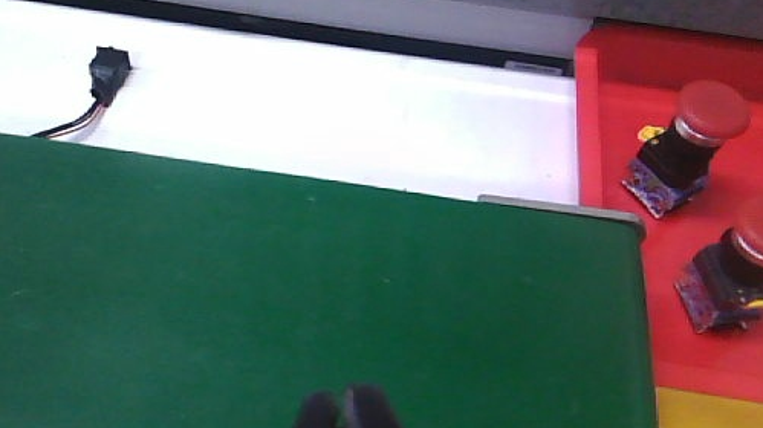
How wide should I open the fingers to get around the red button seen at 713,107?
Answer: roughly 3.6 centimeters
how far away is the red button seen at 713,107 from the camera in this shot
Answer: Its depth is about 38.9 centimeters.
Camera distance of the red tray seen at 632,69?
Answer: The camera is 49.3 centimeters from the red tray seen at 632,69.
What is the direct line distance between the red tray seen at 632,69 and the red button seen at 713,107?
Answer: roughly 11.3 centimeters
